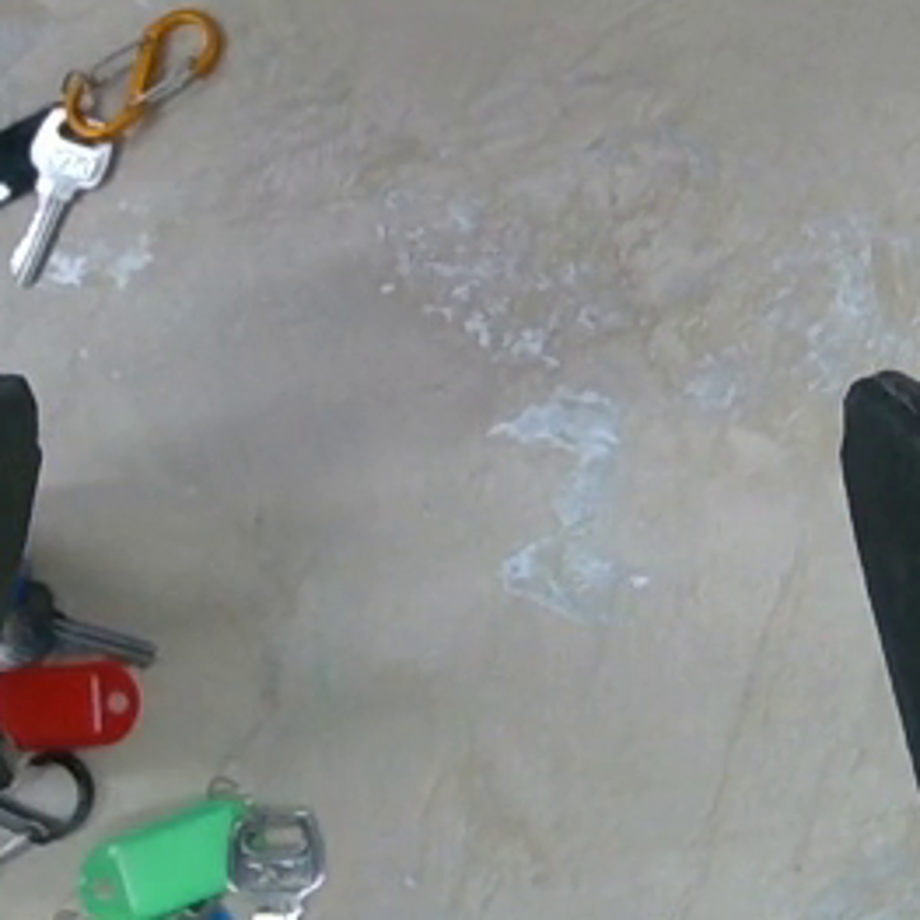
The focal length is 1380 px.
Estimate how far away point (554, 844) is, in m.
0.337
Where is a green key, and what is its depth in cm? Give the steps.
Pixel: (162, 869)
Opposite edges: (82, 904), (232, 837)
Span in the image = √((232 − 82)² + (904 − 837)²) = 164 px
Actual span ≈ 4.4 cm
Depth = focal length × actual span / span in the image = 1380 × 4.4 / 164 = 37.0 cm
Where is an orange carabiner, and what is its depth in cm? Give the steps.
Pixel: (148, 57)
Opposite edges: (68, 124), (218, 28)
Span in the image = √((218 − 68)² + (124 − 28)²) = 178 px
Actual span ≈ 5.2 cm
Depth = focal length × actual span / span in the image = 1380 × 5.2 / 178 = 40.3 cm
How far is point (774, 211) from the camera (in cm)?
35.7
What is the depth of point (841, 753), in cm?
32.6
